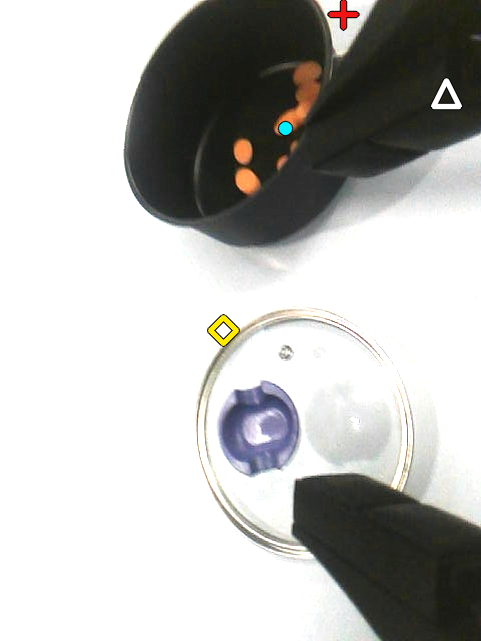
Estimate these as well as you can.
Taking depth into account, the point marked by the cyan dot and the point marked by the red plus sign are 9.5 centimetres apart.
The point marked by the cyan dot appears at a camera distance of 38.4 centimetres.
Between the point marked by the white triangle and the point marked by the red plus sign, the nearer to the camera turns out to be the point marked by the white triangle.
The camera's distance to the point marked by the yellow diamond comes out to 39.9 centimetres.
